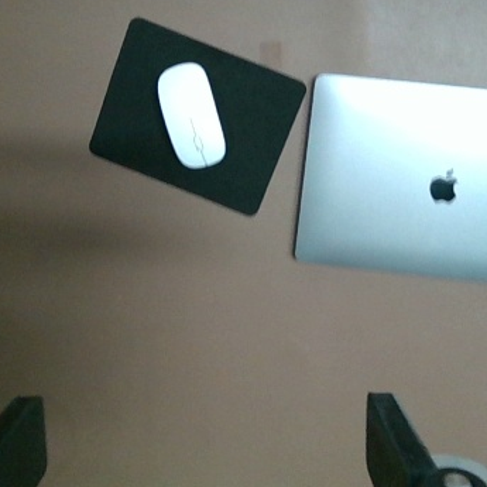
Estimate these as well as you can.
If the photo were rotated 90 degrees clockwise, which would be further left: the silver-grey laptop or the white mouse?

the silver-grey laptop

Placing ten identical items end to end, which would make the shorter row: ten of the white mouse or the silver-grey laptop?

the white mouse

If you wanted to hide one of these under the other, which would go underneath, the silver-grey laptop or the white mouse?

the white mouse

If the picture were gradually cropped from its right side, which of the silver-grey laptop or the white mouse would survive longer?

the white mouse

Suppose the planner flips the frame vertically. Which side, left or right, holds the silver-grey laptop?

right

